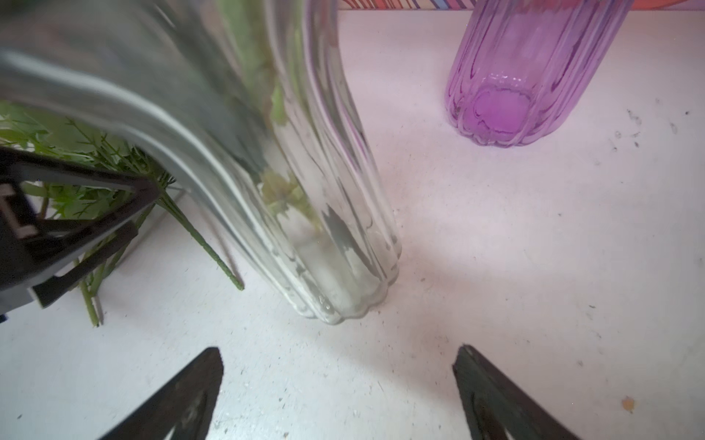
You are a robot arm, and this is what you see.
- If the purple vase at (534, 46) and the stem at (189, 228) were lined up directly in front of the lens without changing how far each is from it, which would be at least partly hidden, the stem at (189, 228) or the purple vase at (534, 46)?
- The stem
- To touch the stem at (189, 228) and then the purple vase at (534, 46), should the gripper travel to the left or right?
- Right
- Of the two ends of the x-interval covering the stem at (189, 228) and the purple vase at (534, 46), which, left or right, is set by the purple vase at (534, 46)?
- Right
